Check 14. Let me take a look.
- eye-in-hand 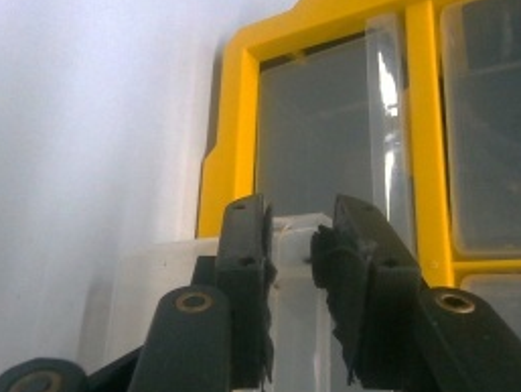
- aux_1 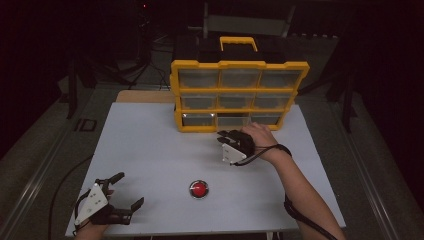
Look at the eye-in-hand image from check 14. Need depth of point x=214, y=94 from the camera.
252 millimetres
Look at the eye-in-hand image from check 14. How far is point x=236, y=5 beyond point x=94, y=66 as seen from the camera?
100 millimetres
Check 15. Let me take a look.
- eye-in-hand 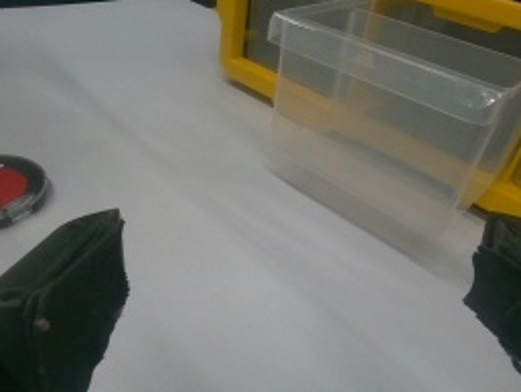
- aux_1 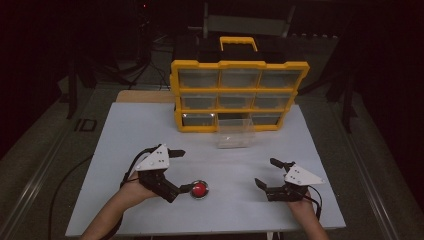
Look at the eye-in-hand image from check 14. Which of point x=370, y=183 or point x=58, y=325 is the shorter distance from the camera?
point x=58, y=325
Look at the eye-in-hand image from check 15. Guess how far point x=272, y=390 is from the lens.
168 millimetres
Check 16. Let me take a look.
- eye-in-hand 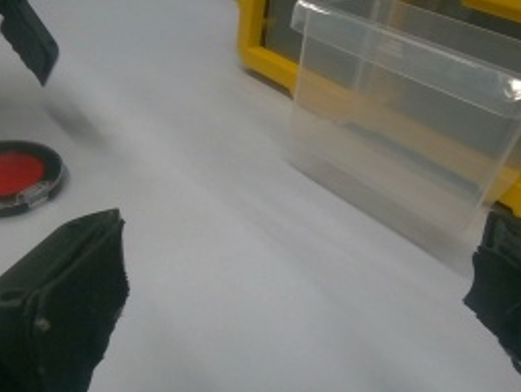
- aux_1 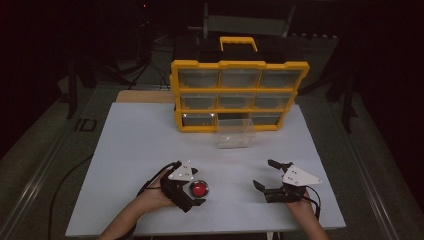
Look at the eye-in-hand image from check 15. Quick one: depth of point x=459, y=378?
183 millimetres
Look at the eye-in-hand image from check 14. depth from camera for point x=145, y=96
204 millimetres
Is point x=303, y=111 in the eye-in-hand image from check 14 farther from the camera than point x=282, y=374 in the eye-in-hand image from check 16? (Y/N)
Y
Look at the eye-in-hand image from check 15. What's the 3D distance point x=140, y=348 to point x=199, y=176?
130 millimetres
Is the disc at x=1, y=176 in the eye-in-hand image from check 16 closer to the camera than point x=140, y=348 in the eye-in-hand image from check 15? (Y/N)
N
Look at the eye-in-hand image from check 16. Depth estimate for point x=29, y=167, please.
238 millimetres
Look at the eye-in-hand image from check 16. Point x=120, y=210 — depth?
234 millimetres
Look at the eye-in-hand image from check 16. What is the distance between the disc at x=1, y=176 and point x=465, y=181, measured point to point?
233 millimetres
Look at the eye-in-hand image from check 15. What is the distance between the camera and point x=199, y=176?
282 millimetres
